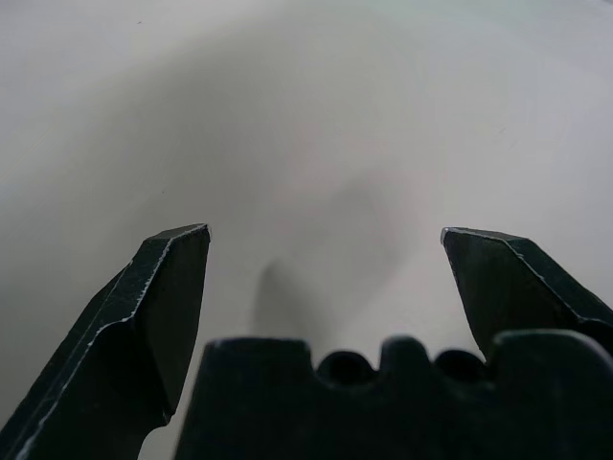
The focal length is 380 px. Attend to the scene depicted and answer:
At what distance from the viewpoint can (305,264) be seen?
0.134m

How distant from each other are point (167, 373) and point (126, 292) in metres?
0.016

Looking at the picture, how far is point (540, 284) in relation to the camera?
0.212 feet

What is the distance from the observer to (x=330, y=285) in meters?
0.131

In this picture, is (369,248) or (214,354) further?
(369,248)

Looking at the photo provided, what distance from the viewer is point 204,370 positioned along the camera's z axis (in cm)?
5.1

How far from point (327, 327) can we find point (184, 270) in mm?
62

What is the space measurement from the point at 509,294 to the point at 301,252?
0.247ft

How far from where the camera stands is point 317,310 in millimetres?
127

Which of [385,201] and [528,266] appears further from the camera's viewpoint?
[385,201]

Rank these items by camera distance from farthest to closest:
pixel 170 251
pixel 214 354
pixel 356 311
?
pixel 356 311
pixel 170 251
pixel 214 354

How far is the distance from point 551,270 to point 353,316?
6.9 centimetres

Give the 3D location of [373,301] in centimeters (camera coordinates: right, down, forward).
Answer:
(2.4, 2.5, 12.9)

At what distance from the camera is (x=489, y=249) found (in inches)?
3.09

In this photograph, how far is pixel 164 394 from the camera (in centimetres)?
6.6

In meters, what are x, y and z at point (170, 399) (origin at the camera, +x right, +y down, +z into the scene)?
(-0.023, 0.030, 0.067)

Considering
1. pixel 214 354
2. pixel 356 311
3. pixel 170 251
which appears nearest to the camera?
pixel 214 354

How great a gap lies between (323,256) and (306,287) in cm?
1.3

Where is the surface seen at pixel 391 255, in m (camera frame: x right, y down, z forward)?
(0.032, 0.010, 0.136)

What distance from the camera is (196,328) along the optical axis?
8.4 centimetres

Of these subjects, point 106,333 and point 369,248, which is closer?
point 106,333

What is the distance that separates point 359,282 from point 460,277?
4.3 cm

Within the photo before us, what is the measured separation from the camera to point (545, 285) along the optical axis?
0.064 metres
